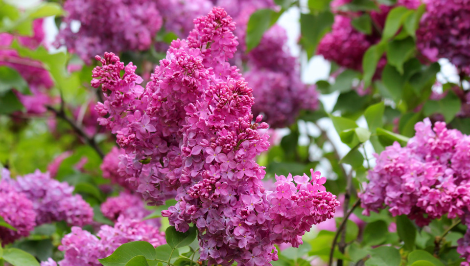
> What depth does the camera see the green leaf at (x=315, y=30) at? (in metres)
Along the camera's viewing axis, the green leaf at (x=315, y=30) is 0.938 m out.
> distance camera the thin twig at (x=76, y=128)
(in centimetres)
From the viewpoint of this photo, the thin twig at (x=76, y=128) is 100.2 cm away.
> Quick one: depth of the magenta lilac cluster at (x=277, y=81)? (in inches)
Measured from the camera, the magenta lilac cluster at (x=277, y=81) is 39.5 in away.
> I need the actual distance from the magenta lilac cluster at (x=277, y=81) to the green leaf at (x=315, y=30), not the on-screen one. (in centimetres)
The direct distance between the magenta lilac cluster at (x=277, y=81) and the green leaf at (x=315, y=30) works out to 10.5 cm.
